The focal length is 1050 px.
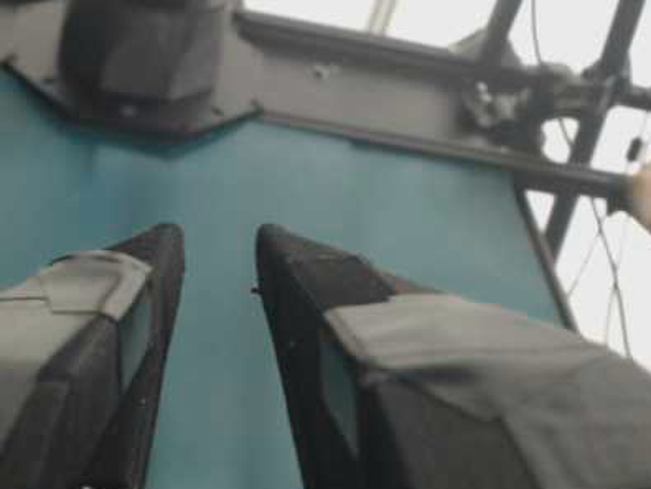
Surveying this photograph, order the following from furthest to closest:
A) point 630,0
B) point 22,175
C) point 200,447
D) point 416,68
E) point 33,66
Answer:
point 416,68 → point 630,0 → point 33,66 → point 22,175 → point 200,447

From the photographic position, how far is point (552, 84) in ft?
2.98

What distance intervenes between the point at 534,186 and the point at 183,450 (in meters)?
0.42

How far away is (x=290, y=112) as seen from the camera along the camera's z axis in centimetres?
83.6

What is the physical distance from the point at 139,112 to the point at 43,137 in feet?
0.24

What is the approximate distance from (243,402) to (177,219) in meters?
0.16

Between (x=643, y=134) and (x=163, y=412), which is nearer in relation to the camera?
(x=163, y=412)

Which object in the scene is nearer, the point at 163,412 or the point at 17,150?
the point at 163,412

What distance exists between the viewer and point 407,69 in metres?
0.95

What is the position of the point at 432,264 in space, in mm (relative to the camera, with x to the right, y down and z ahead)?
(74, 14, 737)

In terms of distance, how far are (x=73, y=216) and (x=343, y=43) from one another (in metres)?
0.37

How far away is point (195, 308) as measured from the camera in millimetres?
637

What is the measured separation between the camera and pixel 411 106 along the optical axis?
0.90 m

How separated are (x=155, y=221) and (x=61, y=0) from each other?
26.4 cm

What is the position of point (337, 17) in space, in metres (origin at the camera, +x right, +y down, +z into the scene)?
(0.017, -0.330, 1.514)

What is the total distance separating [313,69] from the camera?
0.91 m

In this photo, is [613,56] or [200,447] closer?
[200,447]

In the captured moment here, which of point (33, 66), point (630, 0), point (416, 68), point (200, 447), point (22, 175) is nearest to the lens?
point (200, 447)

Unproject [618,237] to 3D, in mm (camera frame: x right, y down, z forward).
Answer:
(230, -6, 846)

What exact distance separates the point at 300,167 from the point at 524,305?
191mm

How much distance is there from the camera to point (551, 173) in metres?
0.86

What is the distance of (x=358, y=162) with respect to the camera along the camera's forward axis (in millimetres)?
811

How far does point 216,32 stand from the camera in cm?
77.1
